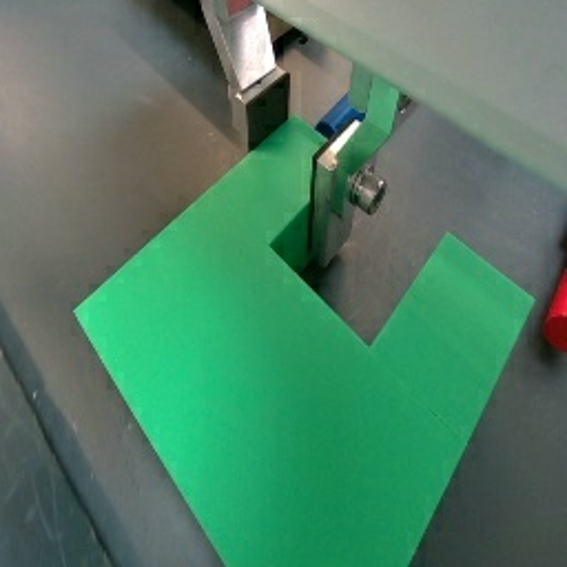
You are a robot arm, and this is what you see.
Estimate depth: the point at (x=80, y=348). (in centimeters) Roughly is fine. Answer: 13 cm
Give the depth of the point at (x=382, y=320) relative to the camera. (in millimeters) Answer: 138 mm
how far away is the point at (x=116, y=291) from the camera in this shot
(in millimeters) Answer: 106 mm
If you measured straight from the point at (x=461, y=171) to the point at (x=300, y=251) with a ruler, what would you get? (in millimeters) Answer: 98 mm
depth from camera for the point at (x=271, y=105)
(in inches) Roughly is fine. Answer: 5 in
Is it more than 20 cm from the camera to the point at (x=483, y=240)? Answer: no
